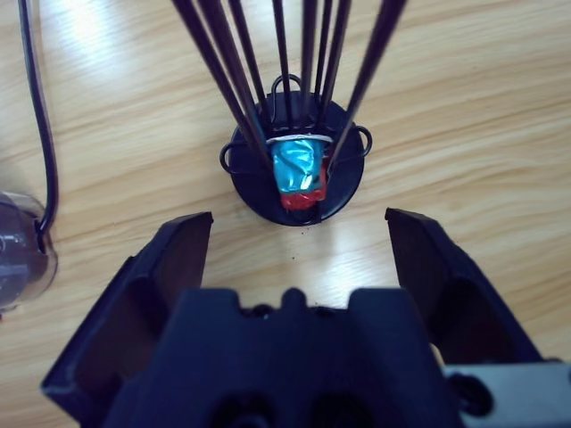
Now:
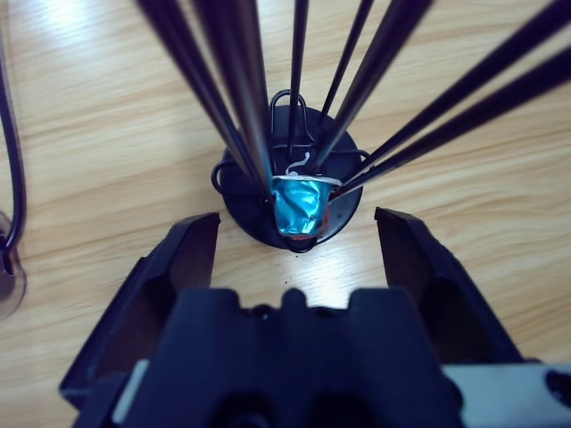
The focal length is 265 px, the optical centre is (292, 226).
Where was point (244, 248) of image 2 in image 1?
[253, 227]
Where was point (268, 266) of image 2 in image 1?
[276, 243]
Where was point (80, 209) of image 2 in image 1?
[106, 195]
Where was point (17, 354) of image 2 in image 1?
[47, 330]
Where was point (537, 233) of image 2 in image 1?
[546, 204]
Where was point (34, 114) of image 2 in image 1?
[65, 113]
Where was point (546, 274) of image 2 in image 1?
[559, 245]
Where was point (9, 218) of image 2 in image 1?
[43, 205]
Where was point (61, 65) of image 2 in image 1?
[87, 69]
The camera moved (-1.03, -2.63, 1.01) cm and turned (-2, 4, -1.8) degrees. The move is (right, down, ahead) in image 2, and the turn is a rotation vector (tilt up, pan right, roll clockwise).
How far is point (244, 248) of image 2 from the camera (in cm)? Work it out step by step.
Same point in image 1: (253, 227)
Lens distortion: small
With the camera's turn undone = (253, 227) rotated by (2, -4, 1.8) degrees = (234, 216)
Shift in y = 216 - 248 = -32 px
Pixels from centre = 216 - 226 = -10 px
Depth = (focal length * move down - pixels from centre * move ahead) / shift = (265 * (-2.63) - (-10) * 1.01) / (-32) = (-696.95 - (-10.1)) / (-32) = -686.85 / (-32) = 21.5 cm
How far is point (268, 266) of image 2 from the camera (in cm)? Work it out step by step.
Same point in image 1: (276, 243)
Lens distortion: small
With the camera's turn undone = (276, 243) rotated by (2, -4, 1.8) degrees = (257, 233)
Shift in y = 233 - 266 = -33 px
Pixels from centre = 233 - 226 = 7 px
Depth = (focal length * move down - pixels from centre * move ahead) / shift = (265 * (-2.63) - 7 * 1.01) / (-33) = (-696.95 - 7.07) / (-33) = -704.02 / (-33) = 21.3 cm
